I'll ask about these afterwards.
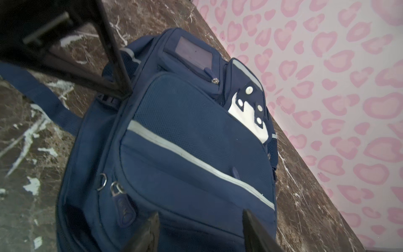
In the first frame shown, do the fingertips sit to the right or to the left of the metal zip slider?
right
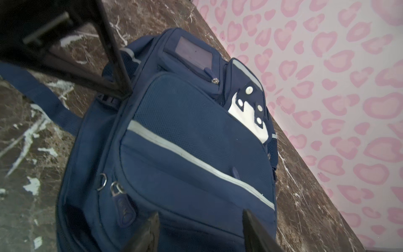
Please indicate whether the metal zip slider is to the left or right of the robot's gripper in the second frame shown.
left
